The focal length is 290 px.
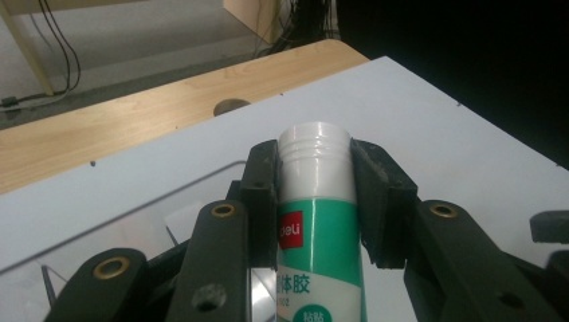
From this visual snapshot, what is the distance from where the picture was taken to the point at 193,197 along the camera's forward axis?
237 mm

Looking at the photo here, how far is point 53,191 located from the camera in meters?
0.22

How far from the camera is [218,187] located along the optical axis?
0.25m

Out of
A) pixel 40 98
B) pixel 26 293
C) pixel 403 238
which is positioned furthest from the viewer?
pixel 40 98

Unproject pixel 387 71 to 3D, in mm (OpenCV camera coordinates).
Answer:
(142, -124, 403)

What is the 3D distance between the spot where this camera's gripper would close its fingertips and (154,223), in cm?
15.7

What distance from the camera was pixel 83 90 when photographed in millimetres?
1304

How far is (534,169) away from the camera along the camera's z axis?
1.028 feet

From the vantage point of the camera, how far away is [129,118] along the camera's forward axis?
0.31m

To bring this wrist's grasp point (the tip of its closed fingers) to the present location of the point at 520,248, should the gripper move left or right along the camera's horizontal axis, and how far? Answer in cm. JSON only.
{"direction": "right", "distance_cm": 18.9}

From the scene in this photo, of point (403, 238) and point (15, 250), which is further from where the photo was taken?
point (15, 250)

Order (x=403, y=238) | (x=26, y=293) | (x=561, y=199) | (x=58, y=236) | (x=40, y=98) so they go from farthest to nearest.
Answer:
(x=40, y=98) > (x=561, y=199) > (x=58, y=236) > (x=26, y=293) > (x=403, y=238)

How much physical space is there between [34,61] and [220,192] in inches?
56.10

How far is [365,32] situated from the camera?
1.17 meters

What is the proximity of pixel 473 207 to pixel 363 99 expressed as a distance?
0.547 feet

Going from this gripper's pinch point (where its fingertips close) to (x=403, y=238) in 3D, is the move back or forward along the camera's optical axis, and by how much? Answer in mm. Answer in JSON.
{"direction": "back", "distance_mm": 36}

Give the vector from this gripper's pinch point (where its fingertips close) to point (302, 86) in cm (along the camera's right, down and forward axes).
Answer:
(1.2, -9.4, 24.6)

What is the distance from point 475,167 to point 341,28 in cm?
112.7

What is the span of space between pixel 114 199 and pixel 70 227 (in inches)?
1.32

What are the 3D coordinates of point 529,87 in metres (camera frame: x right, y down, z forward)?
(0.667, -0.200, 0.787)

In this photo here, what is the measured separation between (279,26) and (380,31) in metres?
0.74

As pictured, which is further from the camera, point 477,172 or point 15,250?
point 477,172

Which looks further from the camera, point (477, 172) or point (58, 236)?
point (477, 172)

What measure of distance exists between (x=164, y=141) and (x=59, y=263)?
0.12 meters

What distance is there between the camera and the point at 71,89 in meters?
1.30

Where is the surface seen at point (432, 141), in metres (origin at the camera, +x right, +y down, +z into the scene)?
(0.164, -0.022, 0.322)

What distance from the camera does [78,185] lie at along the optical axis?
0.23 meters
